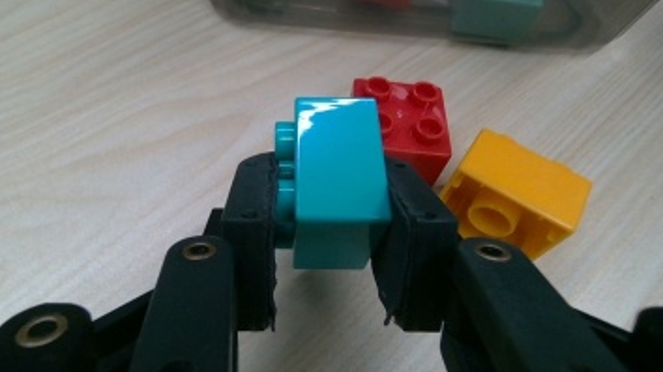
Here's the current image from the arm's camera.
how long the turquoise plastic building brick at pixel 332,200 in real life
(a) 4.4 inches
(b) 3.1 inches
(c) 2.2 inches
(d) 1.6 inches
(d)
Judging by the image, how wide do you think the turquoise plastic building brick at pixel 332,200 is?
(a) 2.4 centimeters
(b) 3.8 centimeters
(a)
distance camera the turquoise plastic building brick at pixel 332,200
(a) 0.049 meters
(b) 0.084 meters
(b)
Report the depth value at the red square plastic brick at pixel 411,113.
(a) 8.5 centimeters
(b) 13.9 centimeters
(b)
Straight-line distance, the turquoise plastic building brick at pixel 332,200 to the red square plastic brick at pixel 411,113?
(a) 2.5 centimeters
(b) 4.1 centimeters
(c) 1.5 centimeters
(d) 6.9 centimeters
(d)
